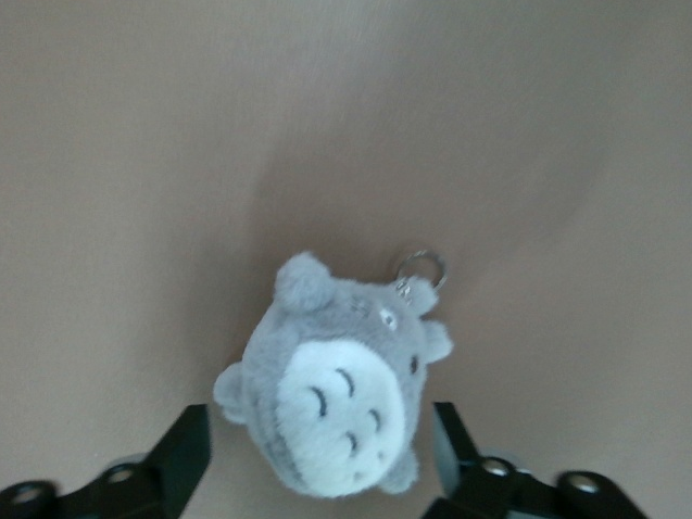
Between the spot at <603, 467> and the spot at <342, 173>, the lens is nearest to the spot at <342, 173>.
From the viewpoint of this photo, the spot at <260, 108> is 188 mm away.
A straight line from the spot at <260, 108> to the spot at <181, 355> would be 130 mm long.
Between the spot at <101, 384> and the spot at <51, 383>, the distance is 26 mm.
